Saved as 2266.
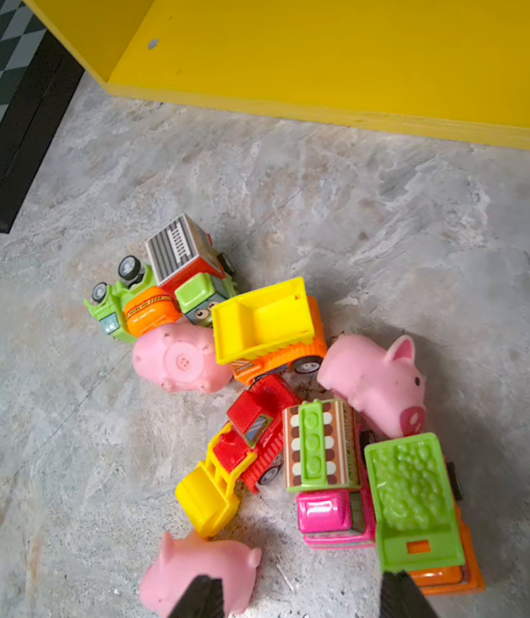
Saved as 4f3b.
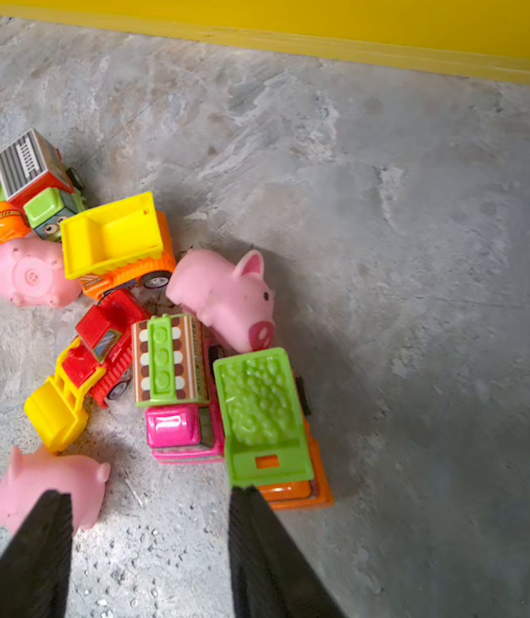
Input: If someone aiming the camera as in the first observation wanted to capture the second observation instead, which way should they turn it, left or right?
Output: right
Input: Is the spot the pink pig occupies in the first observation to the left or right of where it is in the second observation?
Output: right
